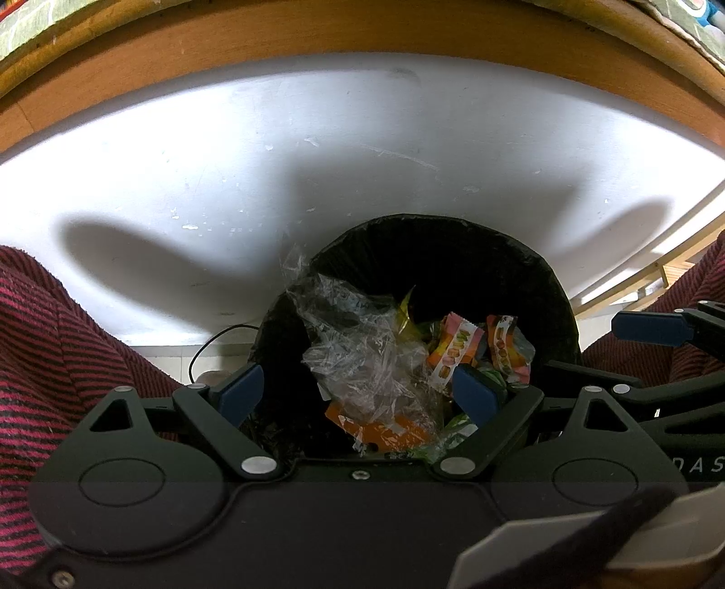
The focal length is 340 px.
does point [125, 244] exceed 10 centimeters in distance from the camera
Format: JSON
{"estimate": true}
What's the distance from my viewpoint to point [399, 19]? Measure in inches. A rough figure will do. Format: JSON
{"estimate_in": 5}
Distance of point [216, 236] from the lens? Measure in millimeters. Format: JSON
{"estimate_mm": 301}
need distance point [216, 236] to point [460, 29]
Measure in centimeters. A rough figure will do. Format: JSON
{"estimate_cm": 27}
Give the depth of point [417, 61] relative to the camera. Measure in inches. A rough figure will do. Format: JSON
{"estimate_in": 6}
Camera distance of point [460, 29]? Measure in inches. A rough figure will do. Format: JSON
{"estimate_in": 5}
